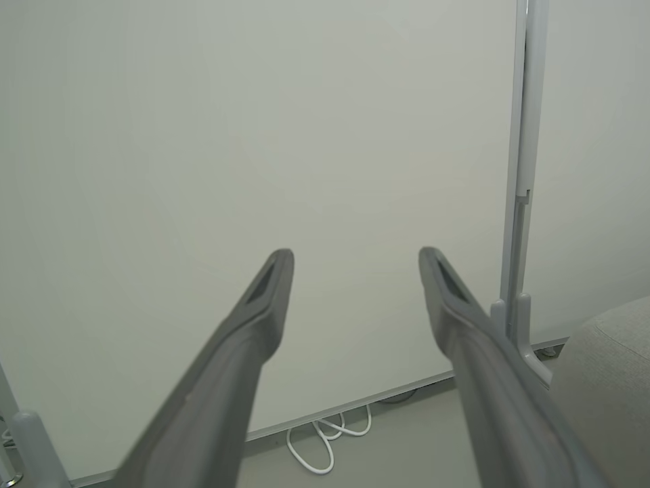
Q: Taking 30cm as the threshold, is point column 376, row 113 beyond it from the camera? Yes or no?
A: yes
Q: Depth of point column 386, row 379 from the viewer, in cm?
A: 74.3cm, roughly.
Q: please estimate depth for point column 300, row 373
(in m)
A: I'd say 0.688m.
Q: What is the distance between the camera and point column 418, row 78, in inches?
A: About 22.9in from the camera.
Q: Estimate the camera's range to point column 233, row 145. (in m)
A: 0.550m, roughly.
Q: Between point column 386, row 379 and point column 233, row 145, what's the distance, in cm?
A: Approximately 58.1cm.
